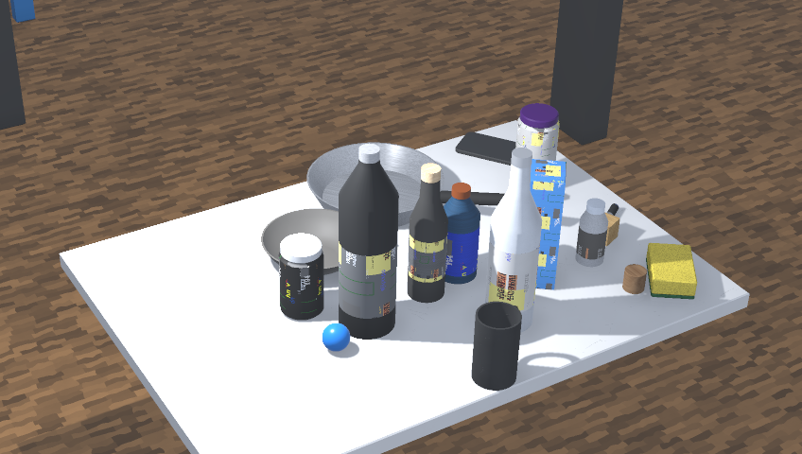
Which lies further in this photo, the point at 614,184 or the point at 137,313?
the point at 614,184

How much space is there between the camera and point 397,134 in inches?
153.22

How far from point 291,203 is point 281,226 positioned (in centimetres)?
12.2

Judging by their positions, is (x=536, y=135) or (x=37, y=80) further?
(x=37, y=80)

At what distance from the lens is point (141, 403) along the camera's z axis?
115.32 inches

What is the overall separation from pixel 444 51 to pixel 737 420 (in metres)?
1.78

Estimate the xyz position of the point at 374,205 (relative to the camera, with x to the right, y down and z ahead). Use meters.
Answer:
(-0.039, -0.030, 1.998)

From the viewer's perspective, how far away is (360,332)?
6.959ft

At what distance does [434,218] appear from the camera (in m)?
2.13

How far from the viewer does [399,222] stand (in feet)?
7.79

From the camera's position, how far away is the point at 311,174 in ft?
8.03

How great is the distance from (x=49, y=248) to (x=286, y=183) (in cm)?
63.9

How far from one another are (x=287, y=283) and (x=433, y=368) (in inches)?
10.21

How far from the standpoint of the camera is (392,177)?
2512mm

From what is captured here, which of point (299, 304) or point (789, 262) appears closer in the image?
point (299, 304)

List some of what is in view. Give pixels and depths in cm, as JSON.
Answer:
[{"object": "cylinder", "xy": [635, 279], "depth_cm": 222.5}, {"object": "bottle", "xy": [427, 240], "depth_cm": 214.2}]

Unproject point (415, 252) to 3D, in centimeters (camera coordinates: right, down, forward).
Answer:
(2.3, 3.9, 216.3)

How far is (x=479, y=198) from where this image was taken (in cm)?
236.9
